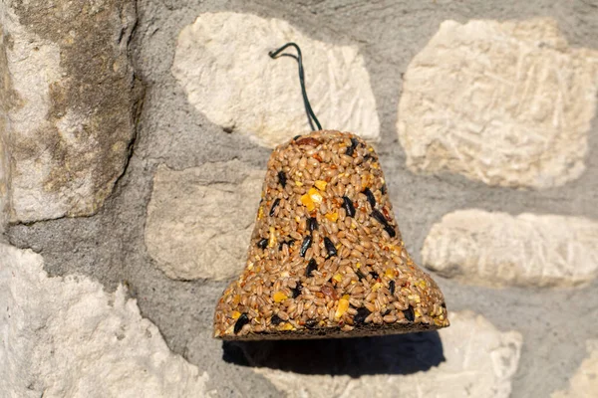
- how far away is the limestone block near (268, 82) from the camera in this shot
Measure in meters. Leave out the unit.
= 0.591
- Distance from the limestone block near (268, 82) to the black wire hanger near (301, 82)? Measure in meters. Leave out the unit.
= 0.017
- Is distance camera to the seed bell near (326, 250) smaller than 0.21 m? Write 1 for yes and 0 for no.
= 0
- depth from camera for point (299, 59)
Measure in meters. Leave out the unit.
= 0.586
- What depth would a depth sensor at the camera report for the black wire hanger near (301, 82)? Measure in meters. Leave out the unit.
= 0.587
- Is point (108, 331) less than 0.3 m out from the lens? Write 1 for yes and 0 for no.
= 0
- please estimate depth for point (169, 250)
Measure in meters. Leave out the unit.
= 0.574
